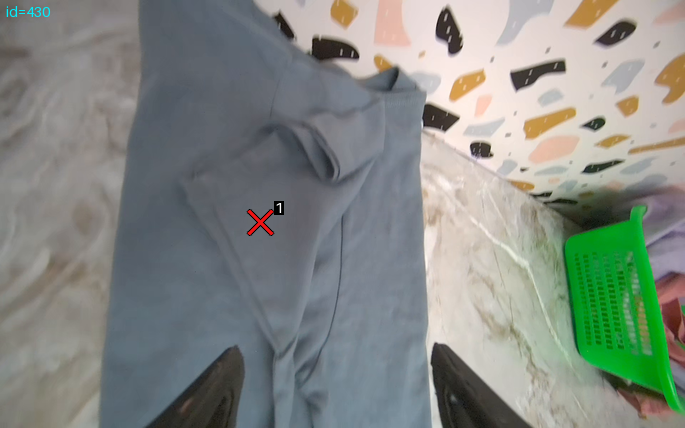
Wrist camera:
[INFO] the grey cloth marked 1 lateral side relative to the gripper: left
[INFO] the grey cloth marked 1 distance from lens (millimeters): 179
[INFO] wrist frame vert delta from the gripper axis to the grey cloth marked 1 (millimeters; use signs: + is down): -8
